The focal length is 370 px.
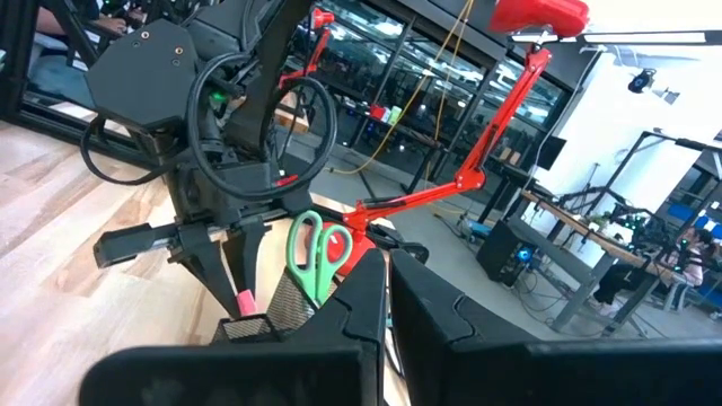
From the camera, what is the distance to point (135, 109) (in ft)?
0.766

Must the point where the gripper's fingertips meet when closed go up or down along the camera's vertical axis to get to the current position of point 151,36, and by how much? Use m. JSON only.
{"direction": "up", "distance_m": 0.128}

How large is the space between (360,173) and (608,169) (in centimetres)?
282.6

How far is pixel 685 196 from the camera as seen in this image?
3.507 meters

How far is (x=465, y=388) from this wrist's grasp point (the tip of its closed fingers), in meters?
0.055

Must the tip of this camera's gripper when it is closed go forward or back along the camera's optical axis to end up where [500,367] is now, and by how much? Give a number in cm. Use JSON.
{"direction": "back", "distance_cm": 6.4}

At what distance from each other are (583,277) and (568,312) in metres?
0.327

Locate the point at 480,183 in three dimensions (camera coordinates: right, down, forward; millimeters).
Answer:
(218, -32, 667)

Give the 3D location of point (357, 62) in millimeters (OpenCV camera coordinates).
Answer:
(-35, -1553, 4122)

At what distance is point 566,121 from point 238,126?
495.9 cm

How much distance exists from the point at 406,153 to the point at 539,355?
4650 millimetres

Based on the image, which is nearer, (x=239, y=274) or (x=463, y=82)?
(x=239, y=274)

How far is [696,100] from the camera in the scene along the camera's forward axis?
3.636 meters

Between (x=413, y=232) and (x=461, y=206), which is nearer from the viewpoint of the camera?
(x=413, y=232)

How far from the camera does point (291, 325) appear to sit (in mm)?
364

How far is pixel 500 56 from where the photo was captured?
4.222 meters

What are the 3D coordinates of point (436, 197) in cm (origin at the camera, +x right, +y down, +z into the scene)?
(13.8, -0.5, 66.9)

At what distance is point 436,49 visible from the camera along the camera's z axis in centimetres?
416.8

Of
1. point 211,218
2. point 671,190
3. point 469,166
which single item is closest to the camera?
point 211,218

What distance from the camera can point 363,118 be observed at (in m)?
4.438

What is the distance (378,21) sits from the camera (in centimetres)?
401.8

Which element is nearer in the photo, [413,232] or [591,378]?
[591,378]

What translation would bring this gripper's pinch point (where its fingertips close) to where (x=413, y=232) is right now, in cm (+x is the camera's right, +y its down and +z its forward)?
(51.5, 30.0, 352.1)

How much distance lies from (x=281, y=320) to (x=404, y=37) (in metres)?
4.238

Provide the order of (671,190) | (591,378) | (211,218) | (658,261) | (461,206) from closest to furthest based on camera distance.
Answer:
1. (591,378)
2. (211,218)
3. (658,261)
4. (671,190)
5. (461,206)

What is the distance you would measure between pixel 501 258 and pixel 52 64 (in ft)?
11.207

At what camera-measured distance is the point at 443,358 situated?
0.063 m
